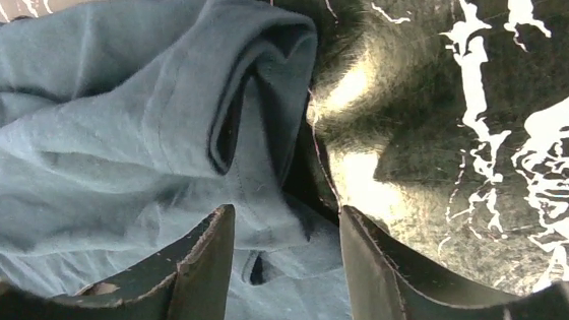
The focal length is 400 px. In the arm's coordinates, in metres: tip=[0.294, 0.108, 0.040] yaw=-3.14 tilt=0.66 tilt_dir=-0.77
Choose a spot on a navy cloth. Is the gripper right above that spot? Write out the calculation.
Navy cloth: at (125, 117)
Spot straight below the gripper: (320, 181)
Offset right in the image ≈ -0.058 m
Offset up in the image ≈ 0.035 m
Image right, in the arm's axes = (cos(yaw), sin(yaw)) = (cos(-3.14), sin(-3.14)) = (-1.000, -0.002)
Image up, in the arm's axes = (-sin(yaw), cos(yaw)) = (0.002, -1.000)
Move = offset right · image right + offset up · image up = -0.058 · (-1.000, -0.002) + 0.035 · (0.002, -1.000) = (0.058, -0.035) m
New position = tip + move = (0.294, 0.108) + (0.058, -0.035) = (0.352, 0.073) m
Length of the move = √(0.058² + (-0.035)²) = 0.068 m
Lined up (within 0.02 m)? 0.068 ≥ 0.02, so no
